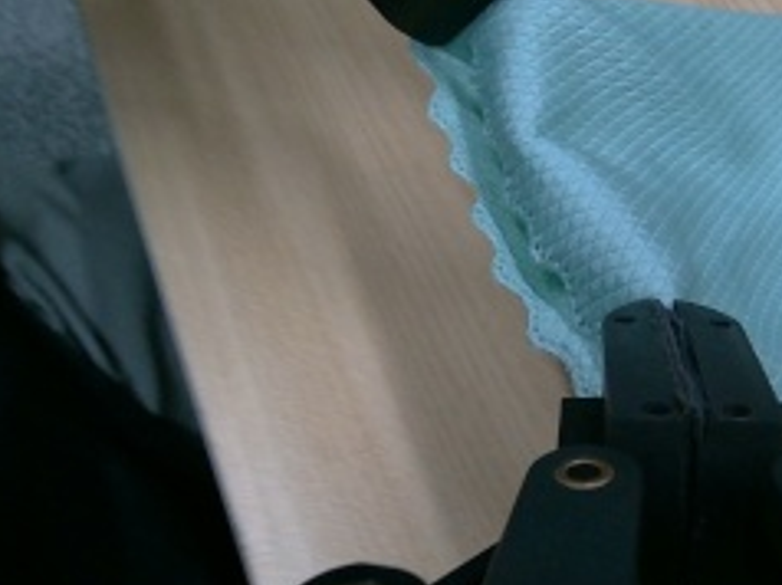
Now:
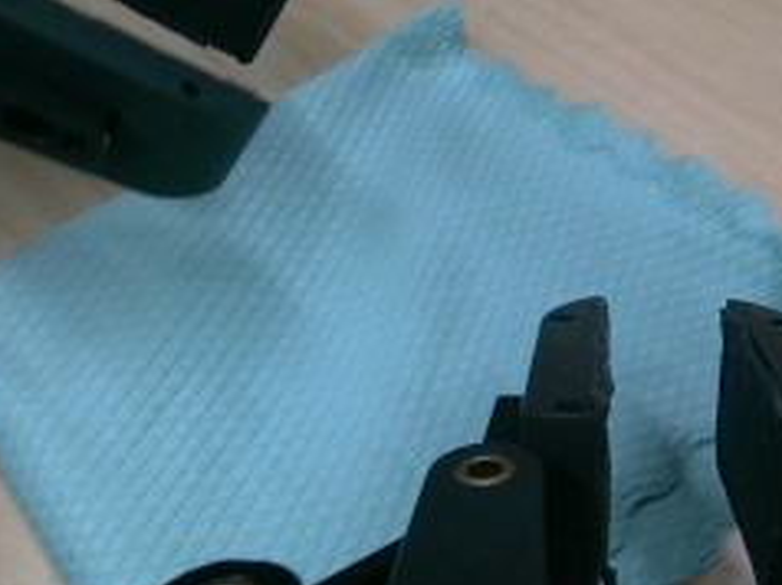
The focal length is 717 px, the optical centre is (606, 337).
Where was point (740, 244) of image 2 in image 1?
out of view
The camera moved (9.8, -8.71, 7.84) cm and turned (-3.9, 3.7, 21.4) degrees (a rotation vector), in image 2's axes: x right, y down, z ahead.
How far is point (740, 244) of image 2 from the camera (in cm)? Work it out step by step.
In image 1: out of view, so can't triangulate
Depth by eye ≈ 14.5 cm
